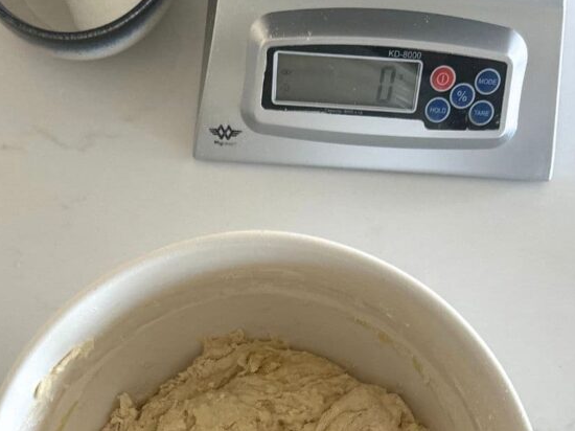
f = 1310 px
depth at the surface at (x=556, y=197) ... 70.6 cm
camera depth of the scale display screen ... 66.9 cm
viewer distance to the surface at (x=523, y=201) ... 70.4 cm
the surface at (x=311, y=340) distance from lens ... 66.8 cm
the surface at (x=521, y=10) depth (from camera) ... 65.9 cm
